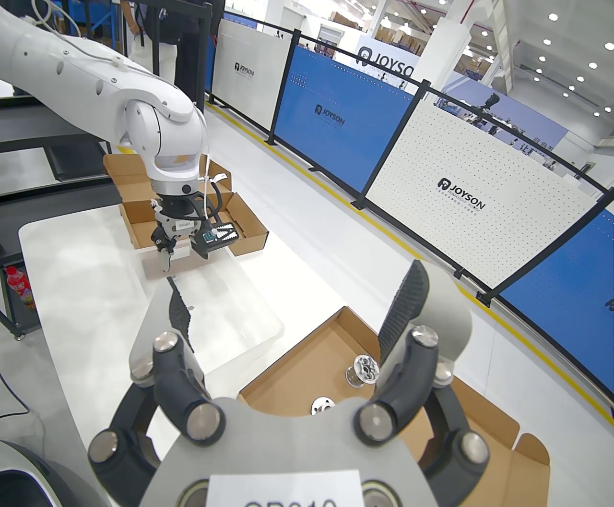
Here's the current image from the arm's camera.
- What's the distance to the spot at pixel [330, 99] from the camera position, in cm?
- 207.0 centimeters
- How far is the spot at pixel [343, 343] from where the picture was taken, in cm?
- 55.5 centimeters
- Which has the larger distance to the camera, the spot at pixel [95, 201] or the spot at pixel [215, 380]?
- The spot at pixel [95, 201]
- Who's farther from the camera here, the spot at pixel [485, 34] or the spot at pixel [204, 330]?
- The spot at pixel [485, 34]
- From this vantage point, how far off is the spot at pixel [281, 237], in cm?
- 165.4 centimeters
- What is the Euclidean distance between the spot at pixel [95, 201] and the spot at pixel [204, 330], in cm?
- 79.8 centimeters
